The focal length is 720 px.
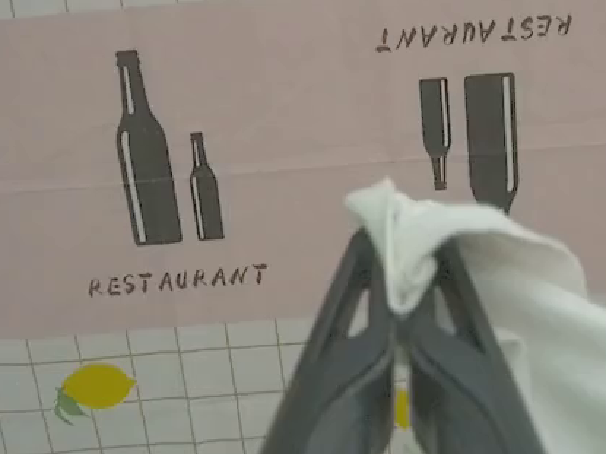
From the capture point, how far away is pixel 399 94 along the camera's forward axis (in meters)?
0.64

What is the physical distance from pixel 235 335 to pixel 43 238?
0.21 meters

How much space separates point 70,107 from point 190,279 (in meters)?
0.20

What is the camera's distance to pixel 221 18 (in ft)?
2.09

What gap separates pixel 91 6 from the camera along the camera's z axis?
2.123ft

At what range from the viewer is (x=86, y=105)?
2.208 ft

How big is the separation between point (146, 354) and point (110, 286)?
0.255ft

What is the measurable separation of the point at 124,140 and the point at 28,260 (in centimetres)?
15.8

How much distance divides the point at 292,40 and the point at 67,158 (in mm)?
240

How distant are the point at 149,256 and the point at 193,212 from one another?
63mm

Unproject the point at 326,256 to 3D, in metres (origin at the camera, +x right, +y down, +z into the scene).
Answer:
(0.025, 0.026, 0.692)

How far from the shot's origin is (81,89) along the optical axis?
0.67 metres

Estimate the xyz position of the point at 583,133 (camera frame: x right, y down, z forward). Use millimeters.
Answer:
(261, -88, 636)

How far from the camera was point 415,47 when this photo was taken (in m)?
0.63

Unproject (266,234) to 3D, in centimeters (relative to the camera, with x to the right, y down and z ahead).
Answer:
(-3.3, 0.5, 69.0)

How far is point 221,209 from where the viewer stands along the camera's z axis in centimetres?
68.8

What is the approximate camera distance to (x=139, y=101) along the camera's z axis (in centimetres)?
66.7

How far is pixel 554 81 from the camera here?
62.6 cm
